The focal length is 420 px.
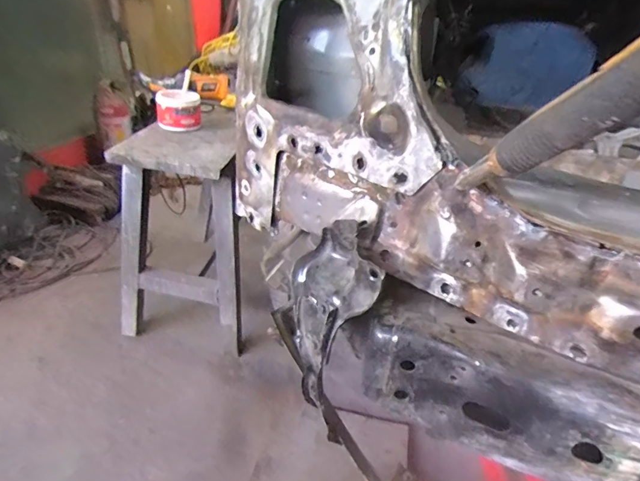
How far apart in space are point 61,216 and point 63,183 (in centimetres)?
16.0

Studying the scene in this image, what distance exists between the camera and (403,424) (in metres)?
1.065

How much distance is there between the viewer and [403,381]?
0.403 m

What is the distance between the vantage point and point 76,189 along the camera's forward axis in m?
1.697

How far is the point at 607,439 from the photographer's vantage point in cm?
32.9

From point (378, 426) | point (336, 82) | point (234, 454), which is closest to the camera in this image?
point (336, 82)

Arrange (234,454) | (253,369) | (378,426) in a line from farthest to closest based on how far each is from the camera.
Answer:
(253,369)
(378,426)
(234,454)

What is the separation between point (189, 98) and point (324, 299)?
877 millimetres

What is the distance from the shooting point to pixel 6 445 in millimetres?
940

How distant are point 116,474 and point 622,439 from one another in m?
0.973

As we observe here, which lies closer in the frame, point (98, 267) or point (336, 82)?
point (336, 82)

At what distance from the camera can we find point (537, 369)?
13.78 inches

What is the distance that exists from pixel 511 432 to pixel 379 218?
0.748 ft

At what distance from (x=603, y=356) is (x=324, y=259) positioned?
0.820 ft

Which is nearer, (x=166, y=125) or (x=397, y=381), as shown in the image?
(x=397, y=381)

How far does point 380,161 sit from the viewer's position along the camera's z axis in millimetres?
379

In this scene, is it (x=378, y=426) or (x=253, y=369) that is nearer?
(x=378, y=426)

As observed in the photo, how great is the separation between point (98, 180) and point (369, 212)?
1.645 metres

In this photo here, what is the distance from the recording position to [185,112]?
104.0 centimetres

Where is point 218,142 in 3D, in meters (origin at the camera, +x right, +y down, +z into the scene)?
(-0.255, -0.245, 1.055)

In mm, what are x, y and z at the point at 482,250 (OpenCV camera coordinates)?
(135, 9, 341)

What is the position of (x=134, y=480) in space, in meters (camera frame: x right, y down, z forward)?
(-0.402, 0.522, 0.903)

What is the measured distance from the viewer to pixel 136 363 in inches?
45.72
